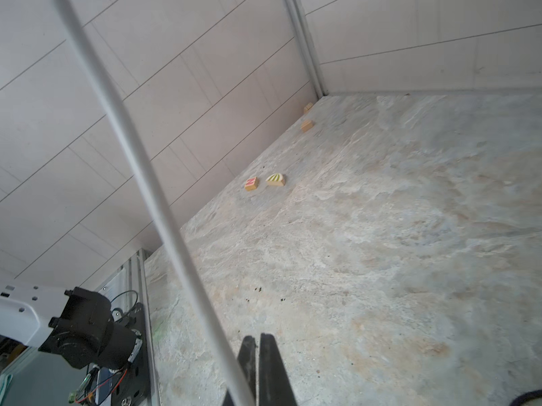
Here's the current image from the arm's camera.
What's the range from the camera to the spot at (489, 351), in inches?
Around 8.2 in
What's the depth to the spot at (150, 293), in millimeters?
Around 497 mm
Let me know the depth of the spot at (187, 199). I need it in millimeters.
Around 683 mm
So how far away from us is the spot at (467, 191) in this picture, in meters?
Around 0.321 m
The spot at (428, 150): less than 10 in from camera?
No
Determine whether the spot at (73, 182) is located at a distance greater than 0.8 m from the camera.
No
